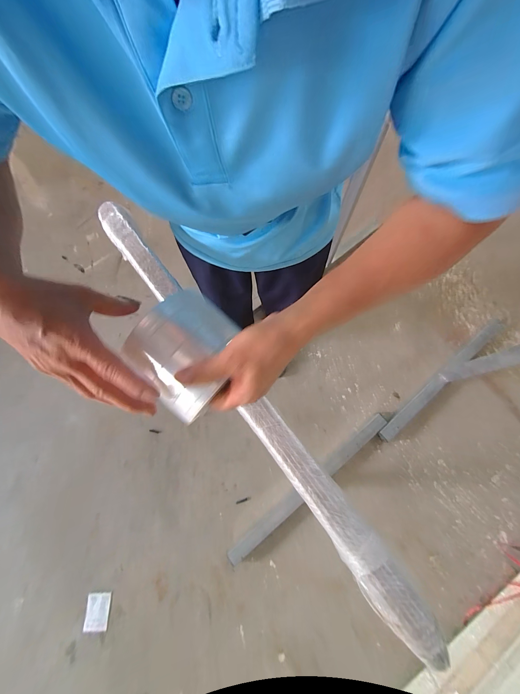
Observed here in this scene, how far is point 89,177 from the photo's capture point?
1.441m

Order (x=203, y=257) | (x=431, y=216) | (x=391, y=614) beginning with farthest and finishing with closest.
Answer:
1. (x=203, y=257)
2. (x=391, y=614)
3. (x=431, y=216)

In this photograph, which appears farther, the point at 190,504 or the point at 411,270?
the point at 190,504

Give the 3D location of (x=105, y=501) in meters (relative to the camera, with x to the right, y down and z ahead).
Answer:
(-0.594, 0.596, 1.005)

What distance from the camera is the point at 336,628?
843 mm

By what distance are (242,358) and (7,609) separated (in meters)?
1.355

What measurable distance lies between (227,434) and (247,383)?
930 mm

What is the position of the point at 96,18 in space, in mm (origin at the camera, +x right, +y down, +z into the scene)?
(-91, -181, 144)

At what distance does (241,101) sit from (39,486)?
4.541 ft

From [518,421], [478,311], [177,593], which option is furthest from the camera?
[478,311]

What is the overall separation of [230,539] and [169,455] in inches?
15.25

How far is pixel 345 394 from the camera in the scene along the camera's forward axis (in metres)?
1.132

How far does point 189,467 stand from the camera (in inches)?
41.58

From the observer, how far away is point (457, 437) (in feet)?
3.388

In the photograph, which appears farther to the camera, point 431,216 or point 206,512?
point 206,512

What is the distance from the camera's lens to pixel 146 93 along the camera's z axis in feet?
0.570

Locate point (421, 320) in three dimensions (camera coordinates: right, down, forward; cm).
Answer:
(76.1, -12.7, 122.7)

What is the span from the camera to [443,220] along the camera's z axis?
21.8 cm

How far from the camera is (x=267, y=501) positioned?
98.6 cm

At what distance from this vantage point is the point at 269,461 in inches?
40.76

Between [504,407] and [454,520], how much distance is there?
1.642 feet

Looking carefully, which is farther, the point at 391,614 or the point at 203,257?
the point at 203,257

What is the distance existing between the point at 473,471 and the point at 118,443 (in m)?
1.406
